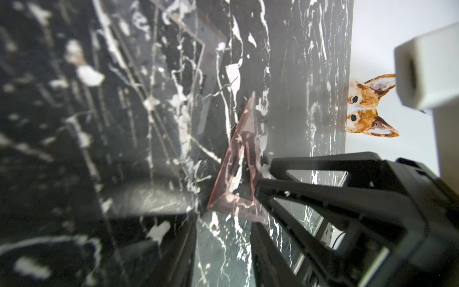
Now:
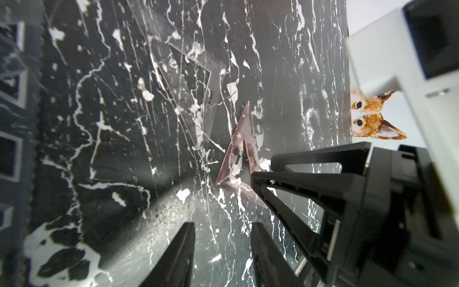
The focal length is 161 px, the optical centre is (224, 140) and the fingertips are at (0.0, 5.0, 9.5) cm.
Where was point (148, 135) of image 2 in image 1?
[93, 147]
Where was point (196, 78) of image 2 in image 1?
[181, 51]
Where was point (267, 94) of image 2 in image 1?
[274, 83]
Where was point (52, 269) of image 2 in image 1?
out of view
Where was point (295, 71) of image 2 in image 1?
[305, 57]
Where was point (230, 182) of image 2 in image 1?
[226, 201]
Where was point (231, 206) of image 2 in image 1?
[226, 231]
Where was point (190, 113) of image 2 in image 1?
[170, 108]
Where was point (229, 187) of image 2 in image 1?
[225, 208]
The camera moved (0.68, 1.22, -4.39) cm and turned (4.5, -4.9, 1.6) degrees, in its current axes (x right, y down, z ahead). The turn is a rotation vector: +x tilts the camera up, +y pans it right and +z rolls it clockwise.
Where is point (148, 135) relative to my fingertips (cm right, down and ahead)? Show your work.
Same point in image 1: (93, 147)
Lens distortion: small
Without the rotation = (93, 147) rotated by (-4.5, 4.9, -1.6) degrees = (114, 162)
Parallax in x = 114 − 148 = -34 px
Pixels from centre = 114 − 224 = -110 px
Depth = (focal length × move right − pixels from centre × move ahead) ÷ parallax = (161 × 0.68 − (-110) × (-4.39)) ÷ (-34) = (109.48 − 482.9) ÷ (-34) = -373.42 ÷ (-34) = 11.0 cm
Right of the camera = (x − centre x) × depth ÷ focal length = (148 − 224) × 11.0 ÷ 161 = -5.2 cm
Down from the camera = (y − centre y) × depth ÷ focal length = (135 − 140) × 11.0 ÷ 161 = -0.3 cm
From the fingertips = (right, down, depth) − fingertips = (-5.2, -0.3, 11.0) − (0.0, 5.0, 9.5) = (-5.2, -5.3, 1.5) cm
Would the fingertips close on that exact spot? no
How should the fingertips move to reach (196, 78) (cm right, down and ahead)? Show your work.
Same point in image 1: (181, 51)
Lens distortion: small
Without the rotation = (181, 51) rotated by (-4.5, 4.9, -1.6) degrees = (195, 69)
Parallax in y = 69 − 78 = -9 px, too small to triangulate
Depth by eye ≈ 13.3 cm
Right of the camera ≈ -2.3 cm
Down from the camera ≈ -4.8 cm
From the fingertips = (right, down, depth) − fingertips = (-2.3, -4.8, 13.3) − (0.0, 5.0, 9.5) = (-2.3, -9.8, 3.8) cm
Would the fingertips close on that exact spot? no
